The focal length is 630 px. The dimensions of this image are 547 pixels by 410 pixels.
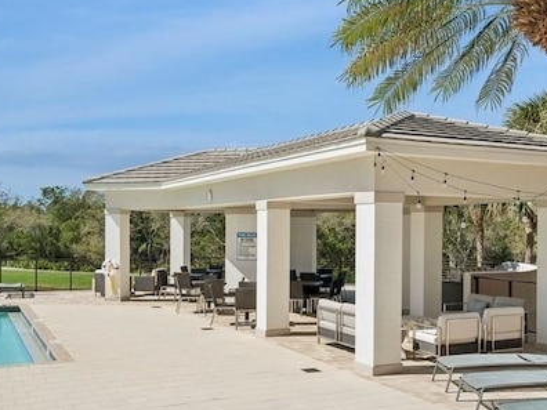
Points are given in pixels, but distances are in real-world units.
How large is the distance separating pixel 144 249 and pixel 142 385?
33358mm

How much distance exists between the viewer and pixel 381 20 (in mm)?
10616

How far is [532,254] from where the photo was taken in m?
34.0

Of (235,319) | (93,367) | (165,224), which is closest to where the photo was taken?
(93,367)

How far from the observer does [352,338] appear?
12676 millimetres

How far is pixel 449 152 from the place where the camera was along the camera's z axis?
11.4m

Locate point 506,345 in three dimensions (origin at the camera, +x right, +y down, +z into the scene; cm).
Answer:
(463, 280, 1225)

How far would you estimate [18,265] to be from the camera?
1563 inches

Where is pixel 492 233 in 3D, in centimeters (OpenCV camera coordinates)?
(1552, 205, 4405)

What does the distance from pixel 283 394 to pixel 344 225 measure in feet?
100

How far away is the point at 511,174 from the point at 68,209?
42.4 metres

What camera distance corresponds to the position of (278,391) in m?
9.93

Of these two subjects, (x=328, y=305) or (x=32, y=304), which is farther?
(x=32, y=304)

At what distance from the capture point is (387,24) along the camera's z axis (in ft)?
35.3

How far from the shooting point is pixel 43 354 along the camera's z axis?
14520 millimetres

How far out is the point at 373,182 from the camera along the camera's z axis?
37.0 feet

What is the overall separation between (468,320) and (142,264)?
98.3 feet

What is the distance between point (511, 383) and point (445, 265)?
95.0ft

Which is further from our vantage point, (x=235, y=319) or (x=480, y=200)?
(x=235, y=319)

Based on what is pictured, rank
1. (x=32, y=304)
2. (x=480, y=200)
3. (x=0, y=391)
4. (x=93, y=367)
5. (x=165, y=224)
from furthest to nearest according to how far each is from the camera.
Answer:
(x=165, y=224) > (x=32, y=304) > (x=480, y=200) > (x=93, y=367) > (x=0, y=391)

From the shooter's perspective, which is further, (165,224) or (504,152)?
(165,224)

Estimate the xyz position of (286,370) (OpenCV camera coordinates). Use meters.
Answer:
(0.24, 3.03, 11.48)

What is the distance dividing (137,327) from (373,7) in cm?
1074
